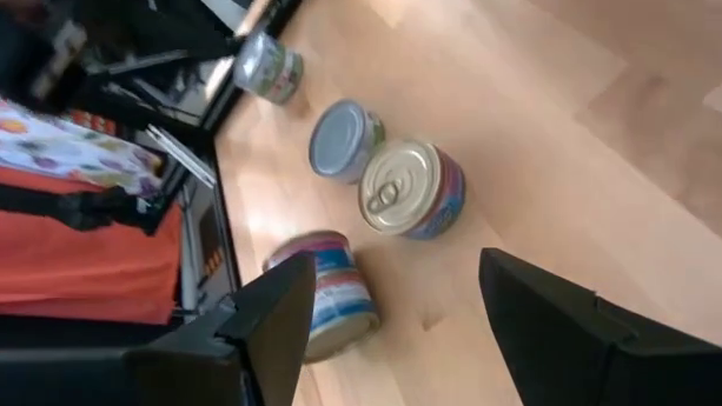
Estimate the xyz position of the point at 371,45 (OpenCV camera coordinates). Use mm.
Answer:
(13, -189, 463)

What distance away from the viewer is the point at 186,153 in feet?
2.23

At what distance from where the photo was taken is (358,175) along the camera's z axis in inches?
15.88

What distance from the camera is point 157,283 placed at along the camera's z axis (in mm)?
2398

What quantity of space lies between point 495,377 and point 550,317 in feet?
0.73

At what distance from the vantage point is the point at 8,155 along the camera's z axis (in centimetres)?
222.5

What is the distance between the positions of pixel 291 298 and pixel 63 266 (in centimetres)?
263.1

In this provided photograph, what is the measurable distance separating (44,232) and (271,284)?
2.70m

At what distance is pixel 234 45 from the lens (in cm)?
63.2

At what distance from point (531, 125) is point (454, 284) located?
0.14 m

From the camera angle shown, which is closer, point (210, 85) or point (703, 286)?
point (703, 286)

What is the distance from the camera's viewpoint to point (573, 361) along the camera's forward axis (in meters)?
0.07

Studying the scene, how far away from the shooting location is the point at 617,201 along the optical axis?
238mm

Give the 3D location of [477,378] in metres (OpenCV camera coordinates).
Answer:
(0.084, 0.126, 0.274)

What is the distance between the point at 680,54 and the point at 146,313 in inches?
106.40

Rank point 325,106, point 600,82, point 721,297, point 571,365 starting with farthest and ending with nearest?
1. point 325,106
2. point 600,82
3. point 721,297
4. point 571,365

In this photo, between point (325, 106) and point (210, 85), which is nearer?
point (325, 106)

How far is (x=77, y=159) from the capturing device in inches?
96.99

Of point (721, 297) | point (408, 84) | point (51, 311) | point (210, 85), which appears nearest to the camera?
point (721, 297)

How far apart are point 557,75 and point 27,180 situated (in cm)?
282.9

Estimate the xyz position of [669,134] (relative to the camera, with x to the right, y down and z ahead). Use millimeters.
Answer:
(184, -41, 228)

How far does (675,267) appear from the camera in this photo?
0.691ft

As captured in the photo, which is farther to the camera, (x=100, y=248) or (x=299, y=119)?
(x=100, y=248)
